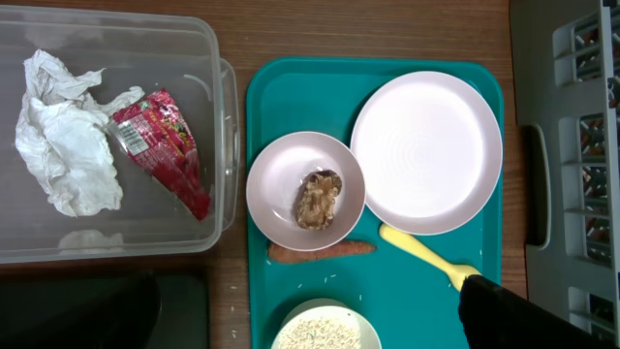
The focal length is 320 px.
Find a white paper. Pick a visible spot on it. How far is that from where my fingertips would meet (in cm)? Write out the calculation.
Where the fingertips would meet: at (308, 286), depth: about 9.5 cm
White paper: at (61, 143), depth: about 29.0 cm
Ahead = object depth - fingertip depth = 29.0 - 9.5 = 19.5 cm
Right of the fingertips: about -23.1 cm
Down from the fingertips: about -6.3 cm
Distance = sqrt(ahead^2 + right^2 + down^2) = sqrt(19.5^2 + (-23.1)^2 + (-6.3)^2) = 30.9 cm
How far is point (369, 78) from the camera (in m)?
0.37
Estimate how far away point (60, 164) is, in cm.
28.9
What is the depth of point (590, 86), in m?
0.31
